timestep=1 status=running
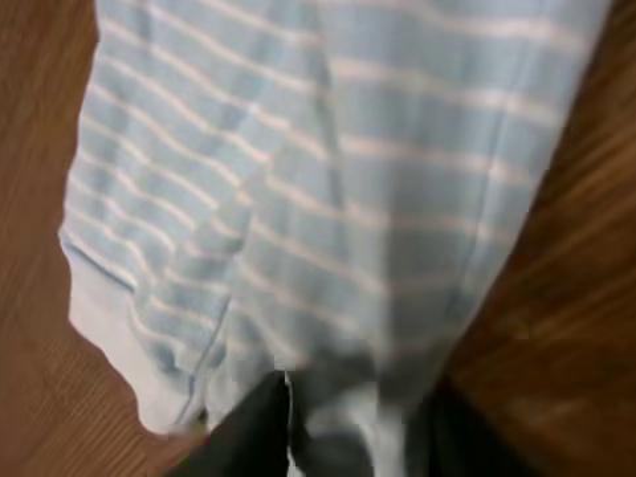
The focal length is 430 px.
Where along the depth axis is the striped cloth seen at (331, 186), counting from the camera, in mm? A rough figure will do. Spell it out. ninety-one millimetres
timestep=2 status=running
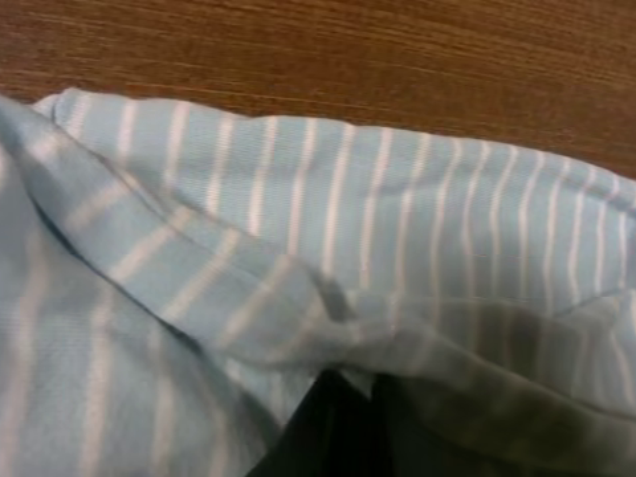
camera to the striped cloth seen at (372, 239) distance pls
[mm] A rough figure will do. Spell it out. one hundred twelve millimetres
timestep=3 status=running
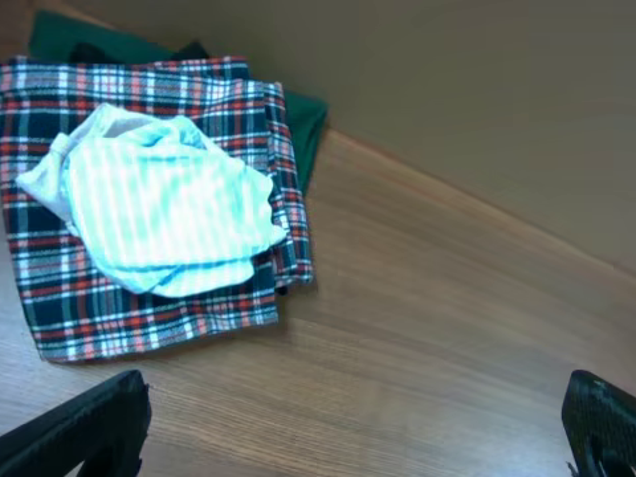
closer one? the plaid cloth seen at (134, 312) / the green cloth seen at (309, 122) the plaid cloth
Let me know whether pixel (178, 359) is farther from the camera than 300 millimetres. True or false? true
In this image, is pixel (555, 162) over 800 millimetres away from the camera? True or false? false
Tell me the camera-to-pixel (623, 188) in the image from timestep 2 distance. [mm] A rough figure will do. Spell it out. one hundred twenty-nine millimetres
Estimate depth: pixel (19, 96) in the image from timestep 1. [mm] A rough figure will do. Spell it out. one hundred seventy-four millimetres
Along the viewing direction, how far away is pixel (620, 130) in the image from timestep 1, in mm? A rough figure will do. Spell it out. seventy millimetres
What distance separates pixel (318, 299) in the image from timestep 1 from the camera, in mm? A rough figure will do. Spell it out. ninety-six millimetres
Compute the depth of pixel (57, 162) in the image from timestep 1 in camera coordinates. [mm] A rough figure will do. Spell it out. one hundred sixty-six millimetres
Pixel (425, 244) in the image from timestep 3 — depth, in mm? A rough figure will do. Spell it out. five hundred twenty-four millimetres
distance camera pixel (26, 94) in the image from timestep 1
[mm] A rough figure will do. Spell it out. one hundred seventy-two millimetres
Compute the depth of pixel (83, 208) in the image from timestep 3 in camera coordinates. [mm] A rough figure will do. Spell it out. three hundred twelve millimetres
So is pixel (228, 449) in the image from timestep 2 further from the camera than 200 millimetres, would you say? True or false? false
